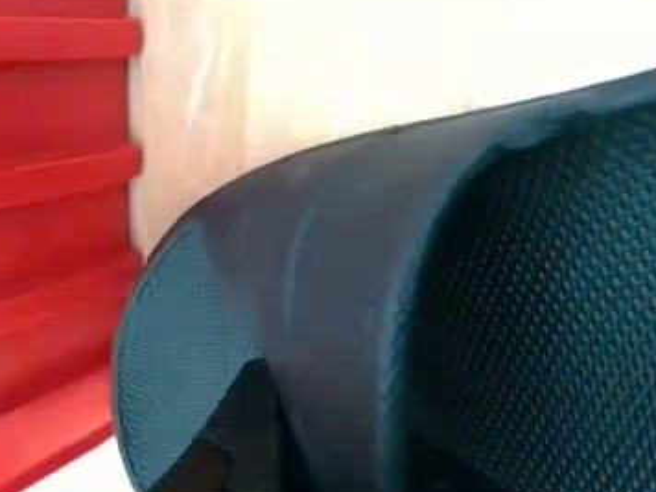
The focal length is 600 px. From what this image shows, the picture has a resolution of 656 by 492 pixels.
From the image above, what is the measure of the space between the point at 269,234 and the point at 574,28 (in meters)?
0.060

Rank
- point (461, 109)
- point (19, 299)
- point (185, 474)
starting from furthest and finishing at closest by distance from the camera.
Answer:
point (19, 299)
point (461, 109)
point (185, 474)

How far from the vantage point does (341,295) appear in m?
0.082

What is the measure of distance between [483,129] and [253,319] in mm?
50

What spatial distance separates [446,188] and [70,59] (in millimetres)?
105

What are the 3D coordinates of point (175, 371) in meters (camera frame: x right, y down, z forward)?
(-0.037, 0.031, 0.141)

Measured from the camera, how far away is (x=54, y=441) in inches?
6.64

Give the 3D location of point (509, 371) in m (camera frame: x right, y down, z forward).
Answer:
(0.031, 0.022, 0.106)

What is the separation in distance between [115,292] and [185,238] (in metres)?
0.043

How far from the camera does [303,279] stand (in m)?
0.092

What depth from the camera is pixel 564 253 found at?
10.2cm

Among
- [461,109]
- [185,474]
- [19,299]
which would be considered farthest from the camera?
[19,299]

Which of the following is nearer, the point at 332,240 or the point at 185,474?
the point at 185,474

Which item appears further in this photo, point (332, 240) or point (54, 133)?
point (54, 133)

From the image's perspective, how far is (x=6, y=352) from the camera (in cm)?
14.5

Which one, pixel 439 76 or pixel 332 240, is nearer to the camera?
pixel 332 240

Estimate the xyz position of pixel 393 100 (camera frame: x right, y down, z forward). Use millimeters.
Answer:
(13, -29, 125)

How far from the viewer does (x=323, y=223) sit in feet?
0.307

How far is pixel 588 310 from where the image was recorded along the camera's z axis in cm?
10.2

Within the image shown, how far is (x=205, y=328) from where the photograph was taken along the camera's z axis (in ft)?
0.443

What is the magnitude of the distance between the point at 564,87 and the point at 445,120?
0.019 meters

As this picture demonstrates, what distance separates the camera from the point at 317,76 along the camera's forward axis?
133 millimetres

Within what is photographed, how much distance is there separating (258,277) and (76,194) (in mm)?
73
